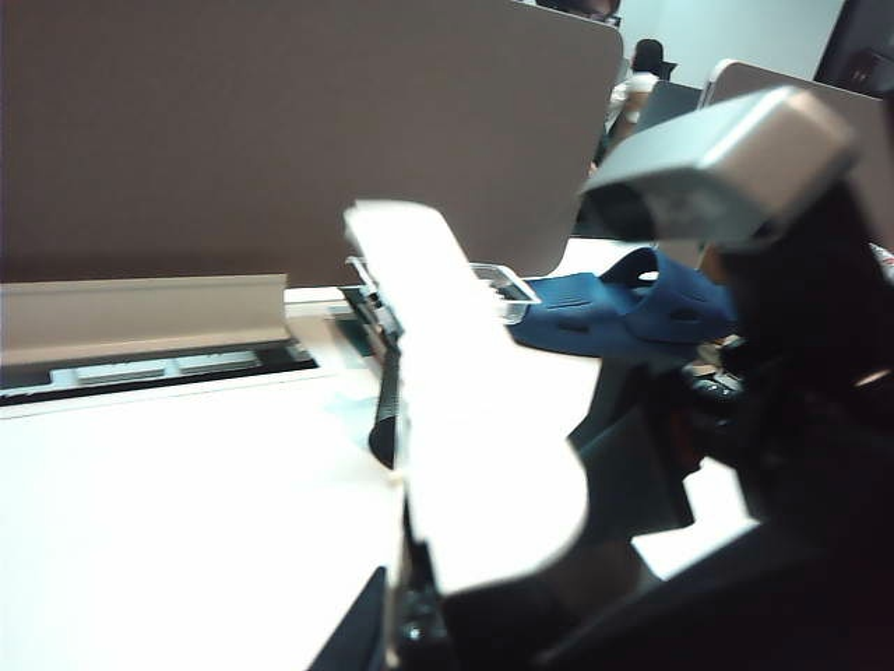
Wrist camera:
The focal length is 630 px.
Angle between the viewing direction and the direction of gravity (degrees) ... 65 deg
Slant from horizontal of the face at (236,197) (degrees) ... 87 deg
